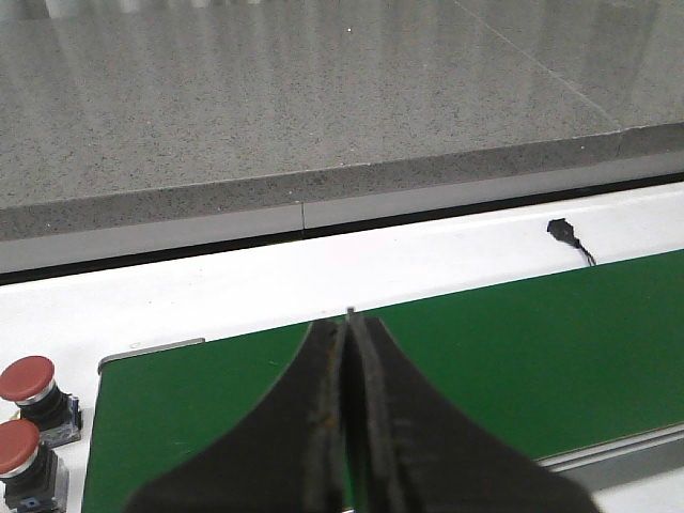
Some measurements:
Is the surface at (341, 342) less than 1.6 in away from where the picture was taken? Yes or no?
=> no
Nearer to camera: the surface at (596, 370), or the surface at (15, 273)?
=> the surface at (596, 370)
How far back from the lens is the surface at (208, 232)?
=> 23.2 in
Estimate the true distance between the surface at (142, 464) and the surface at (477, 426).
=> 13.0 in
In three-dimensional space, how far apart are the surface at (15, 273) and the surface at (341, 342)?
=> 23.4 in
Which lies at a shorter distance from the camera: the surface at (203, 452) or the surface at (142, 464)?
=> the surface at (203, 452)
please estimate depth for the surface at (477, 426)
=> 2.8 in
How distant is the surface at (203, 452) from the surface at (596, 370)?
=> 15.2 in
